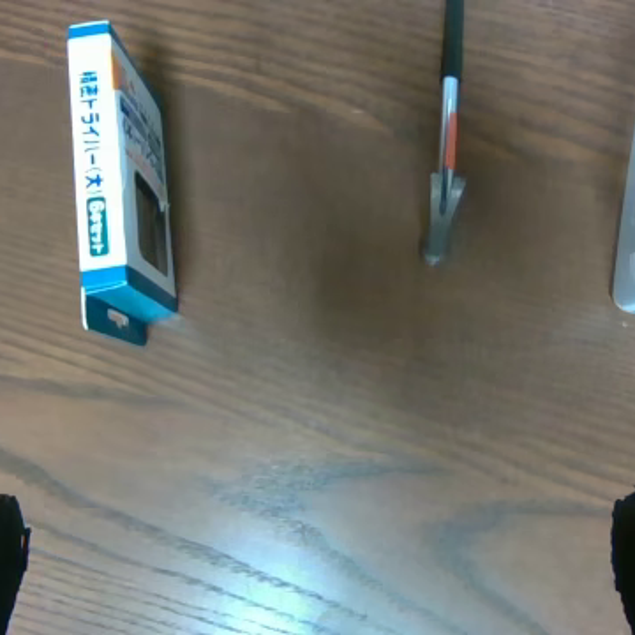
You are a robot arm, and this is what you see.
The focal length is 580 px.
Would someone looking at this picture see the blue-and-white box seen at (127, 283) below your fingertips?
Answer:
no
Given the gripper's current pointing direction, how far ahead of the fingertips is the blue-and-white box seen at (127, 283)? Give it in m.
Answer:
0.16
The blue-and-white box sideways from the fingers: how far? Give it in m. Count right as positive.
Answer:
-0.09
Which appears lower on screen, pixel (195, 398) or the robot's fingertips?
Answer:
the robot's fingertips
